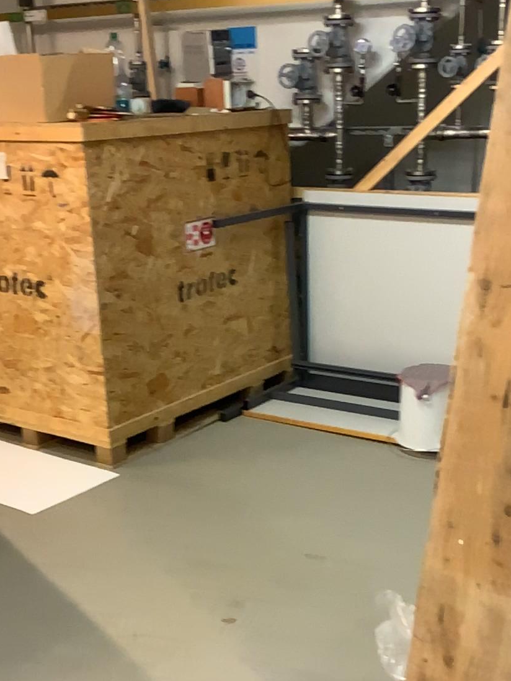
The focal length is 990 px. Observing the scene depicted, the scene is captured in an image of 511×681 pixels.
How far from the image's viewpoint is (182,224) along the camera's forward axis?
4.37 meters

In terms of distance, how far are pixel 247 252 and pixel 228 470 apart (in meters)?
1.22

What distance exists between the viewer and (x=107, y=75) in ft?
13.5

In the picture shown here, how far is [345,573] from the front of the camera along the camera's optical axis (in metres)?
3.15

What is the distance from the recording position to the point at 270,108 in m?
4.91

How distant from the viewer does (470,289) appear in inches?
73.0

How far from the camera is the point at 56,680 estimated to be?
260 cm

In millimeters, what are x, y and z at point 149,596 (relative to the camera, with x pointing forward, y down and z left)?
(3034, 797, 331)

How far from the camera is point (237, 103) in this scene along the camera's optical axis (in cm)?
488

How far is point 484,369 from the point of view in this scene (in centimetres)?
182

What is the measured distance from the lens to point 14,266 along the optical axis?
4187mm

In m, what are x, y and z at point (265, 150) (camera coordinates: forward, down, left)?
(4.79, -0.91, -0.05)

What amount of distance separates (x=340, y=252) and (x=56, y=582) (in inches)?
95.2

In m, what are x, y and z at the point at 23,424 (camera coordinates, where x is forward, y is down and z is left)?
(4.36, 0.37, 1.02)

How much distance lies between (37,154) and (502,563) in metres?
2.78
